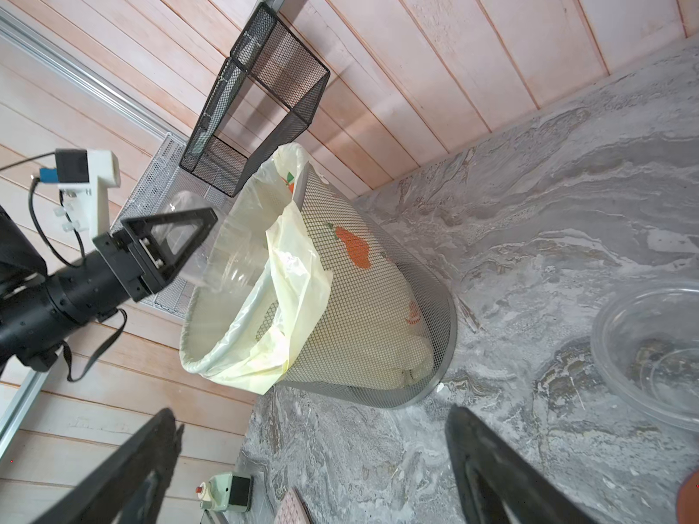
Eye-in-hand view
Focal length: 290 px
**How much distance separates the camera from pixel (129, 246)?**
9.2 inches

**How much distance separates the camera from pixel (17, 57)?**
21.3 inches

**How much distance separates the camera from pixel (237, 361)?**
10.1 inches

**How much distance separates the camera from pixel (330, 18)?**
17.3 inches

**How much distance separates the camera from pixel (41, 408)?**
19.7 inches

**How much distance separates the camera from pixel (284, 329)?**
8.9 inches

